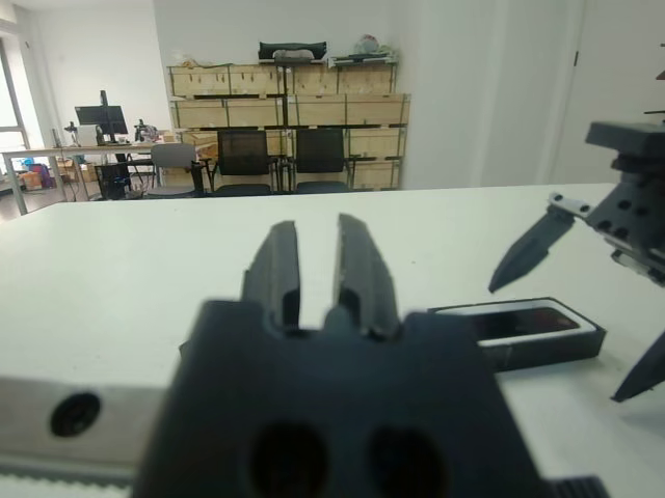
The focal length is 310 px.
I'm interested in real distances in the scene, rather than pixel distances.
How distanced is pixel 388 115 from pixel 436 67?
0.512m

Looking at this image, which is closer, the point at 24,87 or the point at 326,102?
the point at 326,102

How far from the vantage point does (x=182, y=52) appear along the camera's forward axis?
279.8 cm

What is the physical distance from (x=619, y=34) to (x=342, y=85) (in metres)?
1.883

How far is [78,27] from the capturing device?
3.494 metres

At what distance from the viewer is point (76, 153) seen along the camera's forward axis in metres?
2.955

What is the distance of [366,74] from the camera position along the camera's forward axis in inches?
106.45

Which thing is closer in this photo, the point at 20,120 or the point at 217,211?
the point at 217,211

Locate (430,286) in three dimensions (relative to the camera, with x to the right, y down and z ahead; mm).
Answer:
(116, 36, 306)

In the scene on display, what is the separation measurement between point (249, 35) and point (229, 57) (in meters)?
0.267

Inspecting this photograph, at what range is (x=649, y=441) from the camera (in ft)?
0.470

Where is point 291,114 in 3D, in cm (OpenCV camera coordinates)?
(-20.4, -122.3, 275.4)

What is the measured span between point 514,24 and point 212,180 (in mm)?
2629

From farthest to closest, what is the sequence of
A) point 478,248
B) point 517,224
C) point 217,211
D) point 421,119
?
point 421,119, point 217,211, point 517,224, point 478,248

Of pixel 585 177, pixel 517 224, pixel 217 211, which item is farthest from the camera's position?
pixel 585 177

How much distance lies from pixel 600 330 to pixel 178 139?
319.2 cm

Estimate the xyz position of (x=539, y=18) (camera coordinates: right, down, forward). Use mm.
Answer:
(1661, -1715, 2193)

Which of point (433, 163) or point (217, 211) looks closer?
point (217, 211)

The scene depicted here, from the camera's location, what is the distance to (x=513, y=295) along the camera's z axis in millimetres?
288

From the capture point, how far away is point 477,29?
7.666ft

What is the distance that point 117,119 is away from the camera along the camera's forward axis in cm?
342.0

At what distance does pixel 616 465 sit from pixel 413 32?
3.102 m

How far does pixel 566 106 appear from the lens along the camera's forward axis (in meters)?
2.297
